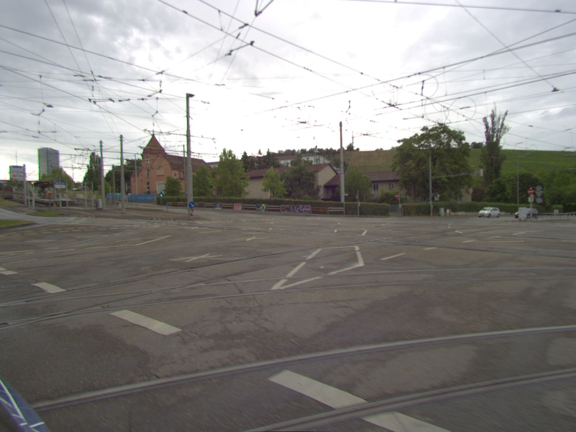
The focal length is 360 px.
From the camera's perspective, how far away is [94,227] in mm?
10817

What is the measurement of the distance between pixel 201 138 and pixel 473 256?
91.3 feet

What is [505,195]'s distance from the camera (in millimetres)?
79300

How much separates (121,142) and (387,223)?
121 feet

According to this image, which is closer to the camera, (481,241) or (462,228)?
(481,241)

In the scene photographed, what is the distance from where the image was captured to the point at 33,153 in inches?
2421

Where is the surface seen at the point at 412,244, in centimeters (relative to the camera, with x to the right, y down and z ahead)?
(314, 69, 900)

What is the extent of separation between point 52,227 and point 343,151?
138 feet

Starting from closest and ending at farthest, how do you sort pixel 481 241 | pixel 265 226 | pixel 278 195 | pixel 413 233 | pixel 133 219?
1. pixel 481 241
2. pixel 413 233
3. pixel 265 226
4. pixel 133 219
5. pixel 278 195

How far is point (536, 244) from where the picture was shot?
966 centimetres

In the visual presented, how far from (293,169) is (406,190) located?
22.3 meters

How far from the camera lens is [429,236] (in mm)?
10839

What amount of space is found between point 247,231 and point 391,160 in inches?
2376

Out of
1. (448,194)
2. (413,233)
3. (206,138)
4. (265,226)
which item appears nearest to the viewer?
(413,233)

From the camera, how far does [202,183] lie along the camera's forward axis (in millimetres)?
72143

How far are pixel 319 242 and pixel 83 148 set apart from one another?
41642 mm

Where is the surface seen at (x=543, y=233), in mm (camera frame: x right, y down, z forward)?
(9931, 651, 13824)

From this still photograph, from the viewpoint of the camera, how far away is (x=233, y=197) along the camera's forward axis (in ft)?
170

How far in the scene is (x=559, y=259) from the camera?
7192 millimetres

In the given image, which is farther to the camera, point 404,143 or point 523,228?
point 404,143

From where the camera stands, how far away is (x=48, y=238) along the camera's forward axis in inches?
317

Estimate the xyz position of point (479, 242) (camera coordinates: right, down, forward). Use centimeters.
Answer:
(521, 69, 972)

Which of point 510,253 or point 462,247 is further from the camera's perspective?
point 462,247
